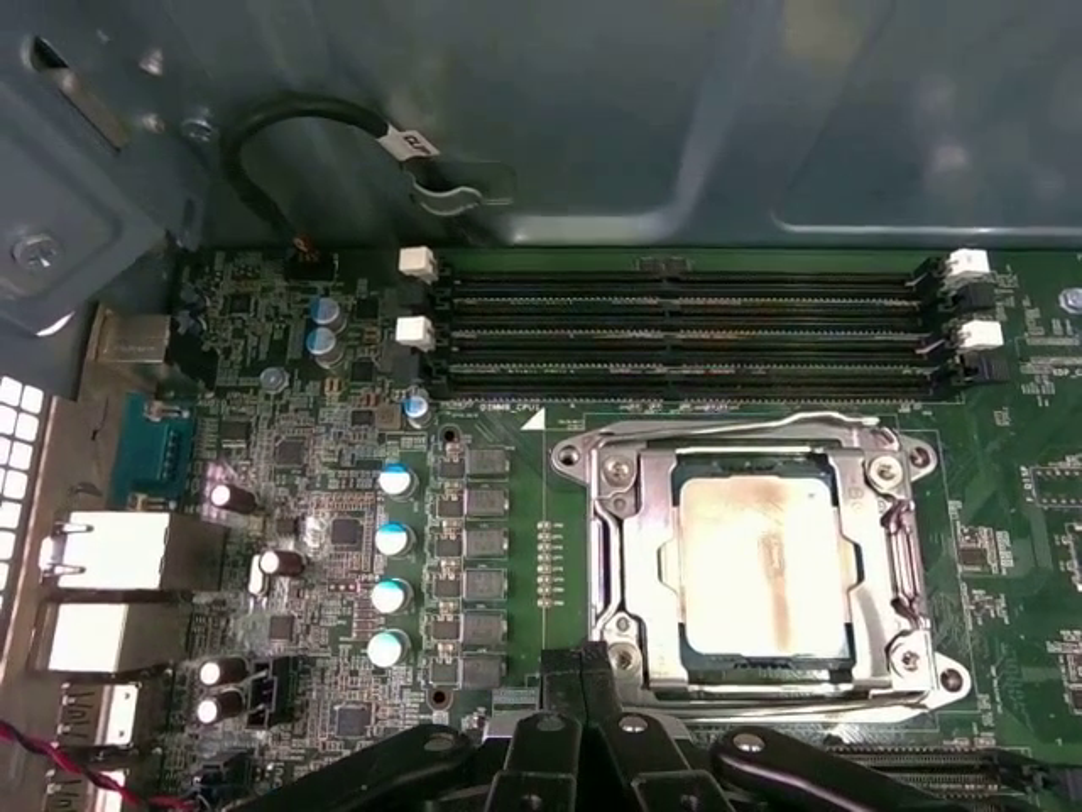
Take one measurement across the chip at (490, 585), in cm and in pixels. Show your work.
Actual span ≈ 1.0 cm
Edges: (464, 585), (506, 585)
Apparent span = 506 - 464 = 42 px
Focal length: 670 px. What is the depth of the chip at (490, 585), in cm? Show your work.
Distance from the camera = focal length × actual span / apparent span = 670 × 1.0 / 42 = 16.0 cm
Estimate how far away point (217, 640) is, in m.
0.17
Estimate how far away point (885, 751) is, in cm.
15.8
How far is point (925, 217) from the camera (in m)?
0.18
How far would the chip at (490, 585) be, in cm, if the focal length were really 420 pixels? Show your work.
Distance from the camera = focal length × actual span / apparent span = 420 × 1.0 / 42 = 10.0 cm
